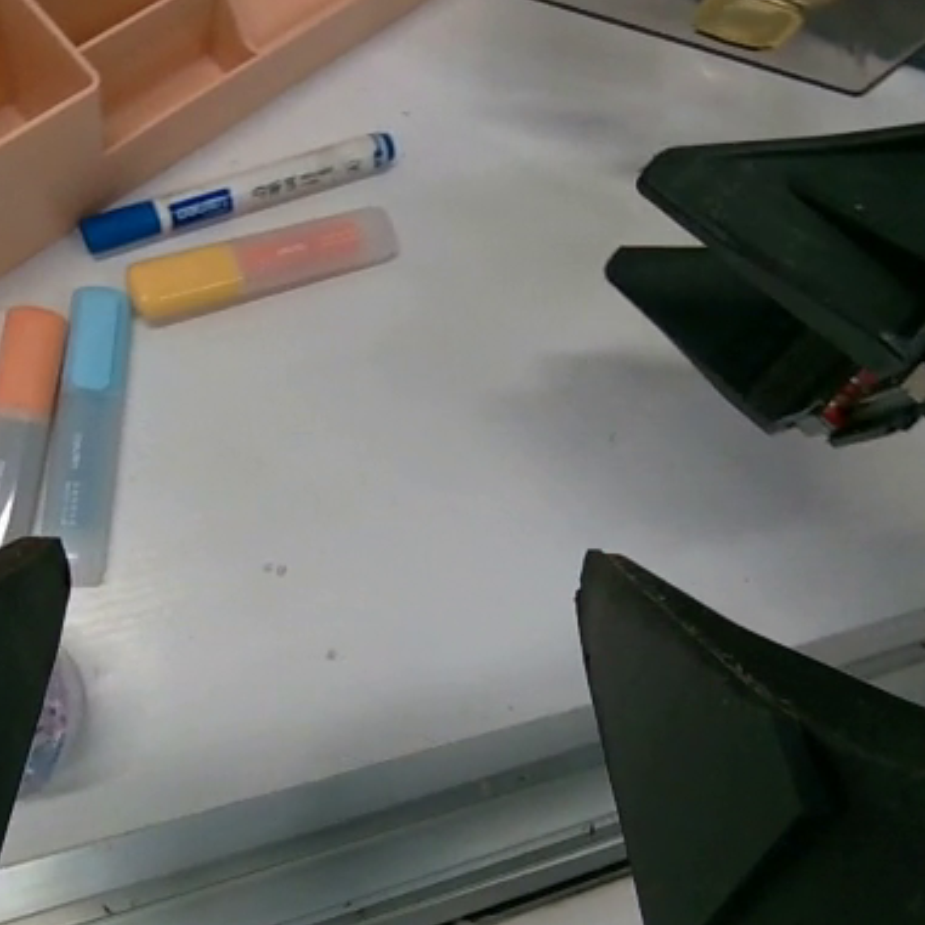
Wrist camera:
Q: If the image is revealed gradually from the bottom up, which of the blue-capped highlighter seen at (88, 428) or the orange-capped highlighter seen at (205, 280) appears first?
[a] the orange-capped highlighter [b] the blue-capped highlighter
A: b
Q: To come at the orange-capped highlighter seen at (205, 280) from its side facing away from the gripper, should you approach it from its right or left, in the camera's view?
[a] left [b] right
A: a
